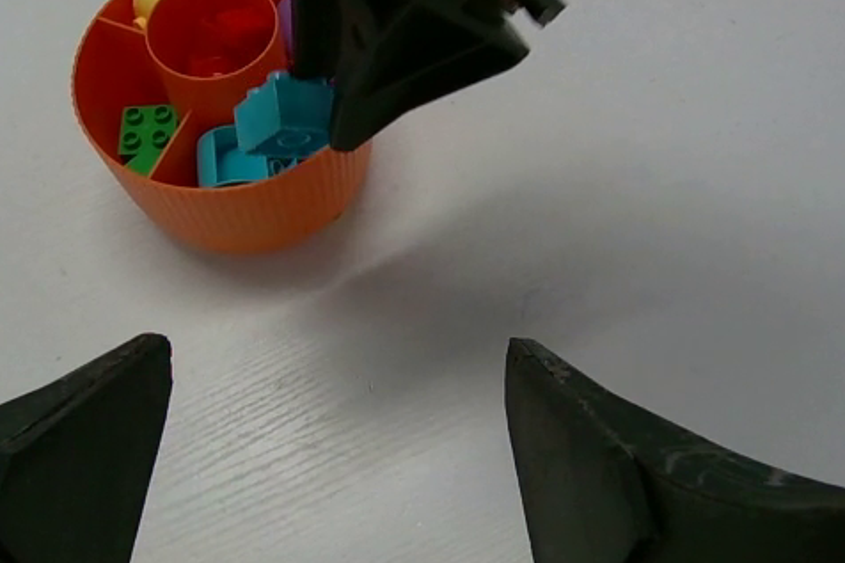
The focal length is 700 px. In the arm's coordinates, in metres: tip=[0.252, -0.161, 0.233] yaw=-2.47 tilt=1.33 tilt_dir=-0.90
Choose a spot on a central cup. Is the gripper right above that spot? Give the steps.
Central cup: at (213, 34)
Going straight down, the gripper lands at: (353, 494)
Offset right in the image ≈ -0.067 m
Offset up in the image ≈ 0.200 m
Image right, in the arm's axes = (cos(yaw), sin(yaw)) = (cos(-2.47), sin(-2.47)) = (-0.783, -0.622)
Image up, in the arm's axes = (-sin(yaw), cos(yaw)) = (0.622, -0.783)
Move = offset right · image right + offset up · image up = -0.067 · (-0.783, -0.622) + 0.200 · (0.622, -0.783) = (0.177, -0.115) m
New position = tip + move = (0.252, -0.161) + (0.177, -0.115) = (0.429, -0.276) m
Distance to move = √(0.177² + (-0.115)²) = 0.211 m
Lined up (within 0.02 m)? 0.211 ≥ 0.02, so no
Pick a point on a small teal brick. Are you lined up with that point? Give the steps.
Small teal brick: at (284, 114)
Going straight down, the gripper lands at: (353, 494)
Offset right in the image ≈ -0.023 m
Offset up in the image ≈ 0.113 m
Image right, in the arm's axes = (cos(yaw), sin(yaw)) = (cos(-2.47), sin(-2.47)) = (-0.783, -0.622)
Image up, in the arm's axes = (-sin(yaw), cos(yaw)) = (0.622, -0.783)
Move = offset right · image right + offset up · image up = -0.023 · (-0.783, -0.622) + 0.113 · (0.622, -0.783) = (0.088, -0.074) m
New position = tip + move = (0.252, -0.161) + (0.088, -0.074) = (0.340, -0.235) m
Distance to move = √(0.088² + (-0.074)²) = 0.115 m
Lined up (within 0.02 m)? 0.115 ≥ 0.02, so no
